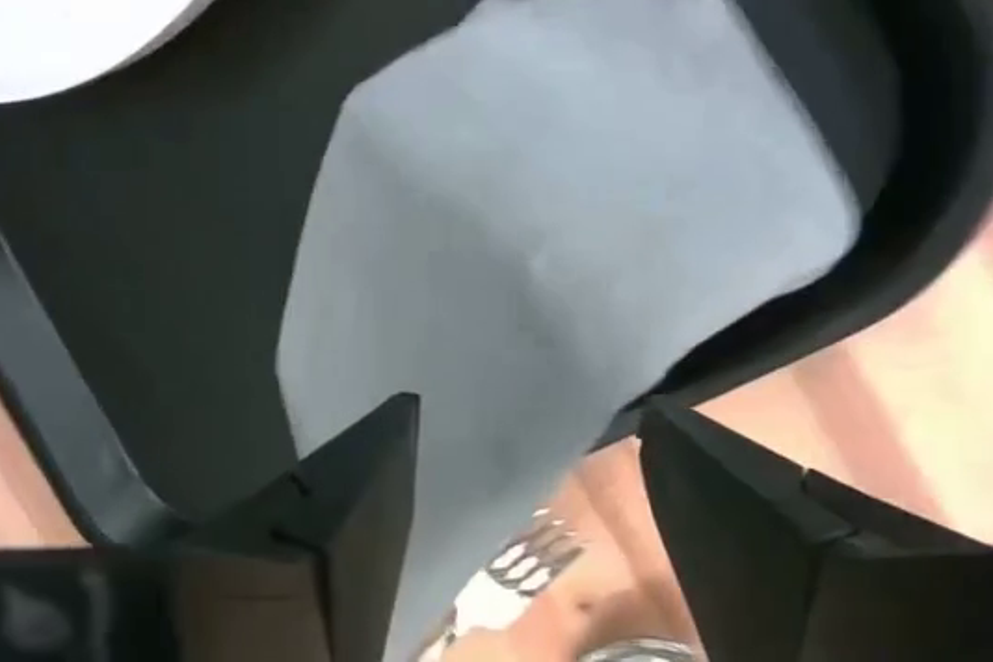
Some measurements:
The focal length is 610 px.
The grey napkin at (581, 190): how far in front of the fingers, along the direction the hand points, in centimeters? 9
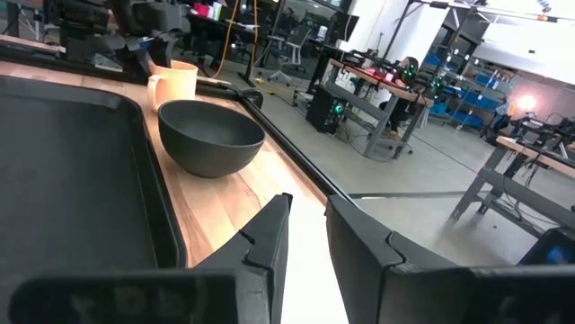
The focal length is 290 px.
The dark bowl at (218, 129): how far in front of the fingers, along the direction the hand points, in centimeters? 37
